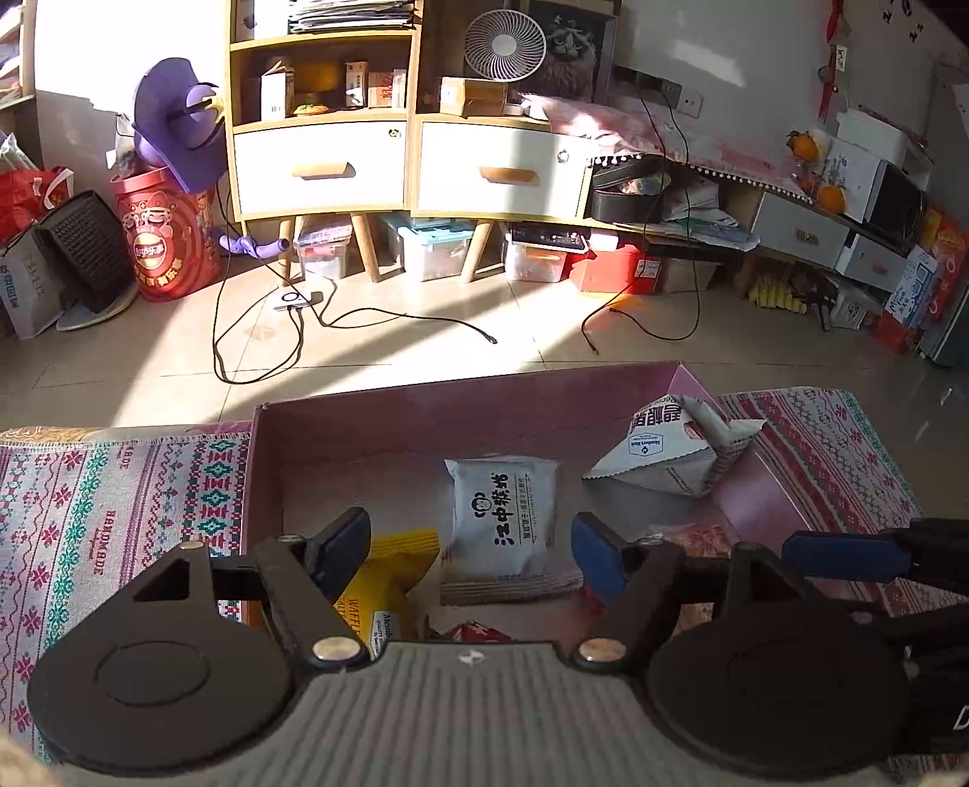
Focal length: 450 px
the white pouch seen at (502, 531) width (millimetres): 45
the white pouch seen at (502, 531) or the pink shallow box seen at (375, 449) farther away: pink shallow box
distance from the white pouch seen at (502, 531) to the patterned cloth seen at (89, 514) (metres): 0.230
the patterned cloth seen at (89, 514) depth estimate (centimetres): 18.2
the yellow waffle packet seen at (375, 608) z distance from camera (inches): 5.4
